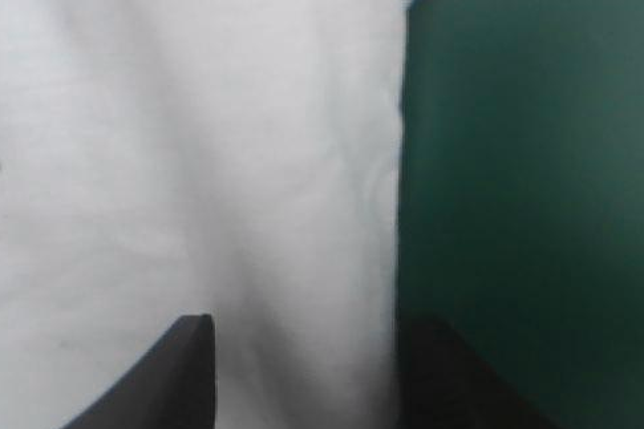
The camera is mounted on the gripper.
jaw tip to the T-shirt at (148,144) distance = 2.1 inches
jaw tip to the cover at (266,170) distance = 1.5 inches
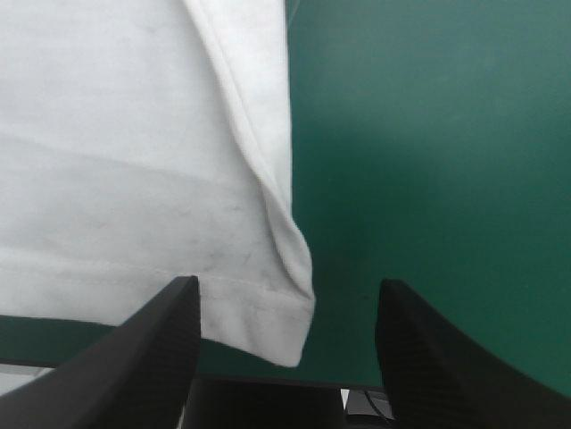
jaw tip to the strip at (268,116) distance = 2.1 inches
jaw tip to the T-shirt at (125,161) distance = 2.4 inches
